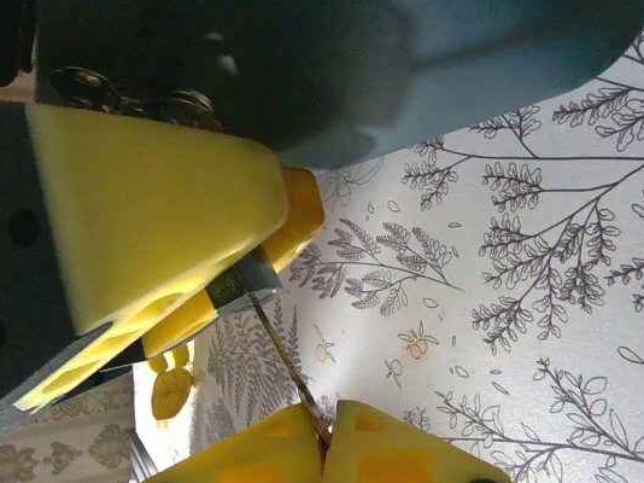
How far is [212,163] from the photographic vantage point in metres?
0.079

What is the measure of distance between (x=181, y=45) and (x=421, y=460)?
8.3 cm

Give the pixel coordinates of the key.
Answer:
[287, 371]

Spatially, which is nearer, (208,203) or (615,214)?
(208,203)

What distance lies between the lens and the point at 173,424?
0.462 metres

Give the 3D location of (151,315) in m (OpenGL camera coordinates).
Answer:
(-0.031, -0.013, -0.085)

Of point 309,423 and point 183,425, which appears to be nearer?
point 309,423

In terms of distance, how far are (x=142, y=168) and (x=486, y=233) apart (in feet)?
0.323

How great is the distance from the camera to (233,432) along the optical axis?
0.317 m

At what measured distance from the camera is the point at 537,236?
122 mm

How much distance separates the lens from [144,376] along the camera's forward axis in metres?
0.577

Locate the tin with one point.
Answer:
(432, 45)

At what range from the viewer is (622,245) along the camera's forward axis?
4.10 inches

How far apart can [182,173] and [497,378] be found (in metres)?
0.105

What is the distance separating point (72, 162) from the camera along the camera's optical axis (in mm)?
68

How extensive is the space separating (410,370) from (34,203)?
0.131 meters

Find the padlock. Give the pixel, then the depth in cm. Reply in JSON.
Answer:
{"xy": [241, 286], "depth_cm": 9.0}

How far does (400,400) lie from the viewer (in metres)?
0.169

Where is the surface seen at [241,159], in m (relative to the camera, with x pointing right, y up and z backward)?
(-0.014, 0.014, -0.083)

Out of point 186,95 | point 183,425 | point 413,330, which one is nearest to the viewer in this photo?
point 186,95
